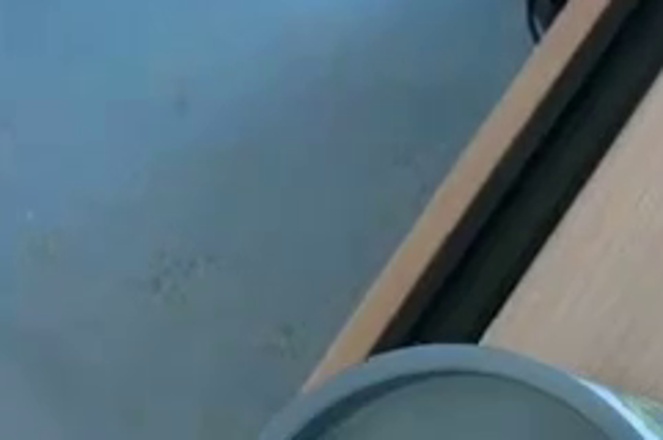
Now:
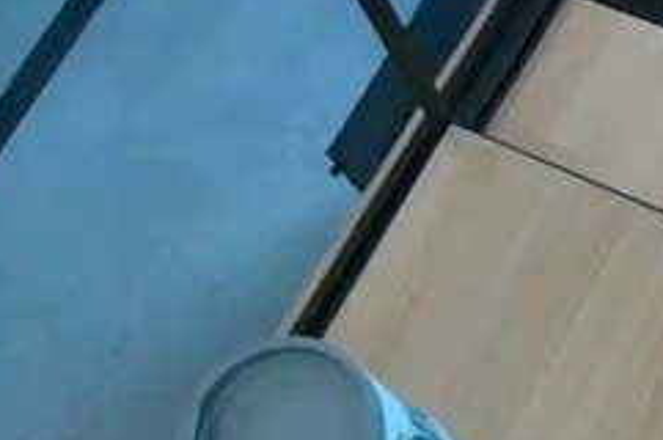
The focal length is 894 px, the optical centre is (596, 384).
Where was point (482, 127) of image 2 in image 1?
out of view
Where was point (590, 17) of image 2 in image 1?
out of view
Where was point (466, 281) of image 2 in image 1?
out of view
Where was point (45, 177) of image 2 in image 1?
out of view
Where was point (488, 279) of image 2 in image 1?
out of view
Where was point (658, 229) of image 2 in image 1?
out of view
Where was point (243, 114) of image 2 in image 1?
out of view
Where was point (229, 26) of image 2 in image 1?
out of view
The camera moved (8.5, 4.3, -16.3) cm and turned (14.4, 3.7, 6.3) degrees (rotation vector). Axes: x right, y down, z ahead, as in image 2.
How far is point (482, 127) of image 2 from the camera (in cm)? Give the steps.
Match in image 1: out of view, so can't triangulate
Depth ≈ 42.8 cm
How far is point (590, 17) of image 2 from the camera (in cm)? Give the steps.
Match in image 1: out of view, so can't triangulate
Depth ≈ 43.7 cm
